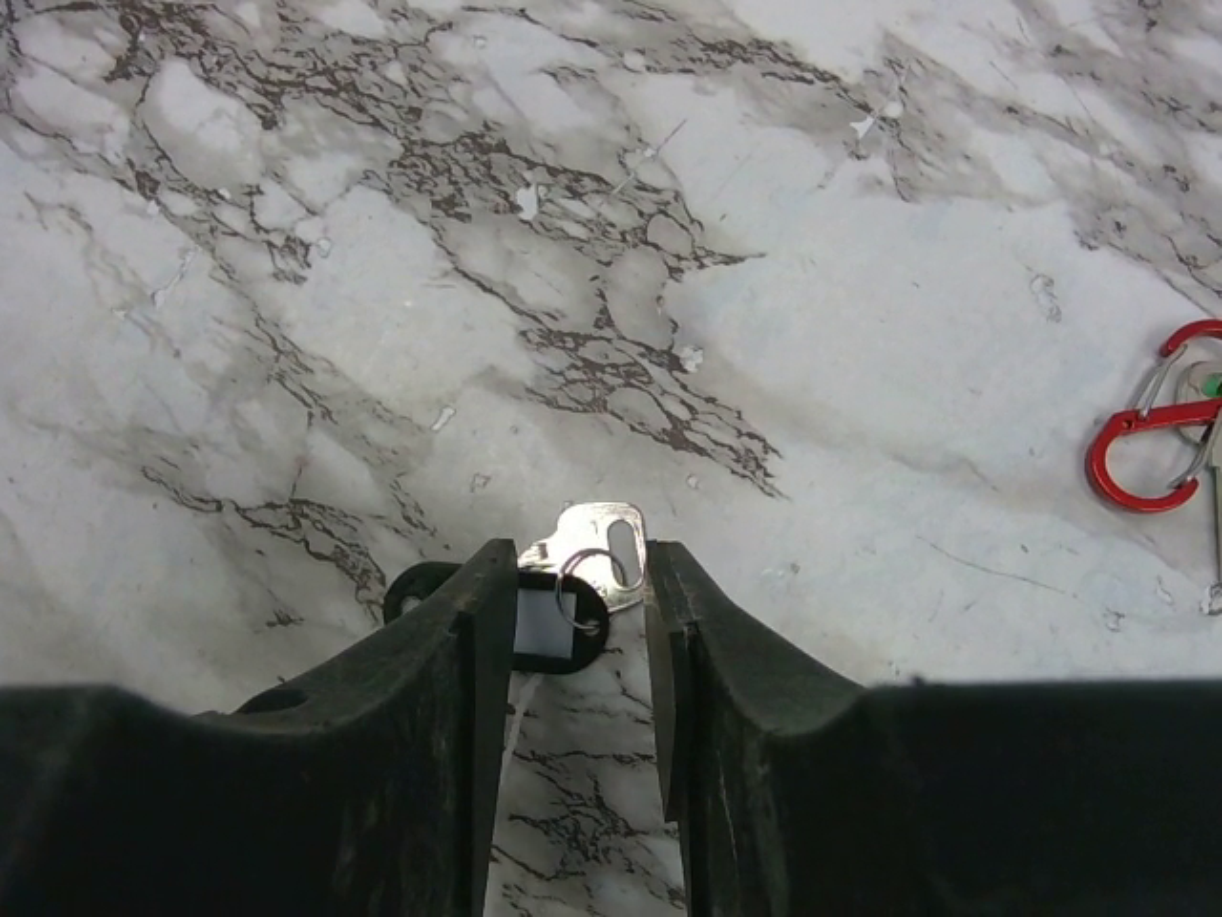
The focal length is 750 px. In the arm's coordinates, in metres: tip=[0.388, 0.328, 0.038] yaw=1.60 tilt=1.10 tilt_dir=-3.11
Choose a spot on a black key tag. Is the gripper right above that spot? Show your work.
Black key tag: pixel (554, 648)
Going straight down, the gripper lands at: (582, 562)
Offset right in the image ≈ -0.007 m
Offset up in the image ≈ -0.019 m
Image right, in the arm's axes = (cos(yaw), sin(yaw)) = (cos(1.60), sin(1.60)) = (-0.029, 1.000)
Image up, in the arm's axes = (-sin(yaw), cos(yaw)) = (-1.000, -0.029)
Move = offset right × image right + offset up × image up = -0.007 × (-0.029, 1.000) + (-0.019) × (-1.000, -0.029) = (0.019, -0.006) m
Goal = tip + move = (0.388, 0.328) + (0.019, -0.006) = (0.407, 0.322) m
Distance to move = √(0.019² + (-0.006)²) = 0.01992 m
Lined up (within 0.02 m)? 0.01992 < 0.02, so yes
